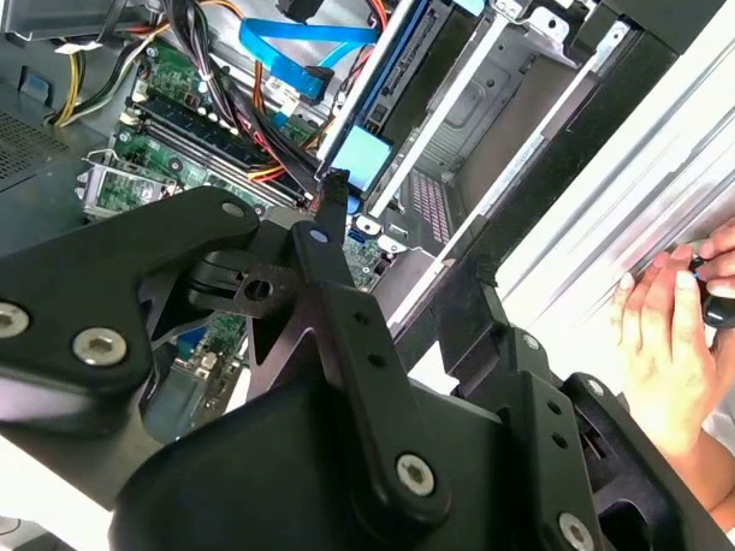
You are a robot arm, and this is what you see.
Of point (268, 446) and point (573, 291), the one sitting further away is point (573, 291).
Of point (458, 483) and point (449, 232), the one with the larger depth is point (449, 232).
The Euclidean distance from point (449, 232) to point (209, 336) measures 28.4 centimetres.
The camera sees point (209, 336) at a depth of 47.2 centimetres.
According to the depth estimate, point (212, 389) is 44.3 centimetres from the camera.
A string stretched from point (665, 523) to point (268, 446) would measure 7.3 centimetres.
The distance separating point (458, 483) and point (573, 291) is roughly 40.8 centimetres.
